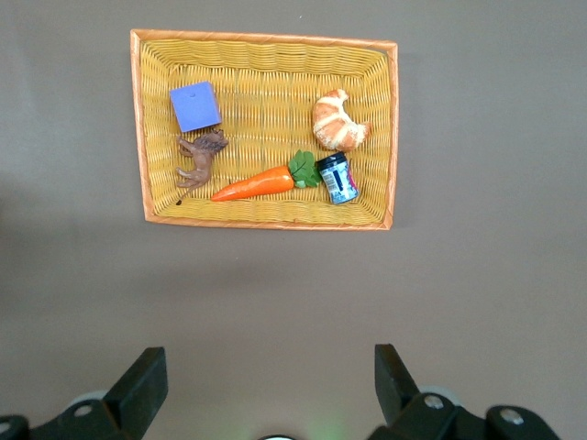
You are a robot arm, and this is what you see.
**Question:** The yellow basket located at (x=266, y=218): lateral and vertical shift needed to align the TCP, in inches? Reply in plain English.
**Answer:** Centering the claw on the yellow basket located at (x=266, y=218) means moving it 1.3 in left and 0.7 in up.

**Question:** Along the approach axis only, how far from the fingertips to the yellow basket located at (x=266, y=218), in inches? Reply in plain English.
**Answer:** The remaining forward travel before the fingers are even with the yellow basket located at (x=266, y=218) is 16.3 in.

